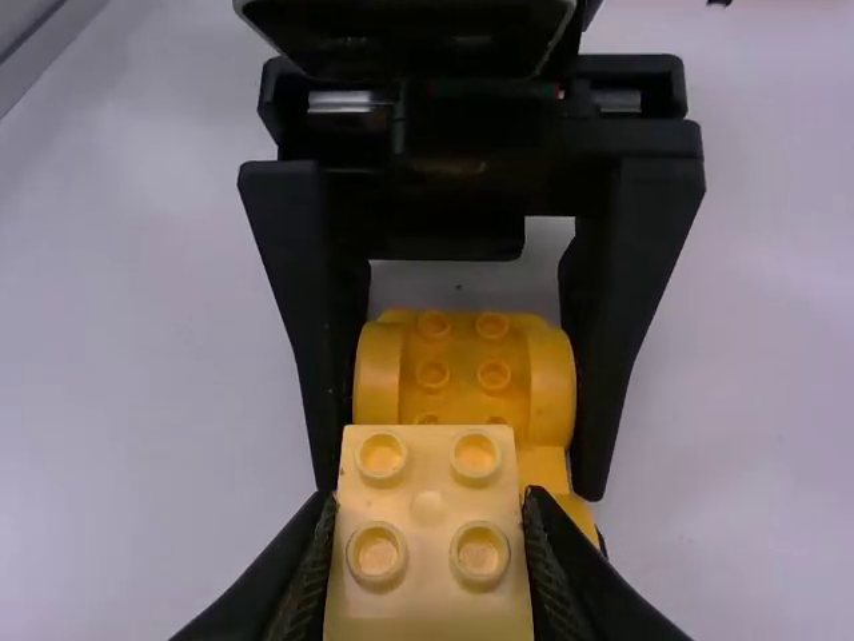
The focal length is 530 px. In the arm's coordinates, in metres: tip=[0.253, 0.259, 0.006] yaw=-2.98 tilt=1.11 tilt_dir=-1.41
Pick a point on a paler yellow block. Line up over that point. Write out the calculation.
Paler yellow block: pixel (429, 550)
Where the gripper would land: (432, 518)
Gap right in the picture: about 0.000 m
Gap up in the picture: about -0.007 m
Picture right, in the arm's axes = (cos(yaw), sin(yaw)) = (cos(-2.98), sin(-2.98)) = (-0.987, -0.161)
Picture up, in the arm's axes = (-sin(yaw), cos(yaw)) = (0.161, -0.987)
Move = gap right * picture right + gap up * picture up = 0.000 * (-0.987, -0.161) + (-0.007) * (0.161, -0.987) = (-0.001, 0.007) m
Goal = tip + move = (0.253, 0.259) + (-0.001, 0.007) = (0.252, 0.266) m
Distance to move = sqrt((-0.001)^2 + 0.007^2) = 0.007 m
Already lined up (within 0.02 m)? 0.007 < 0.02, so yes
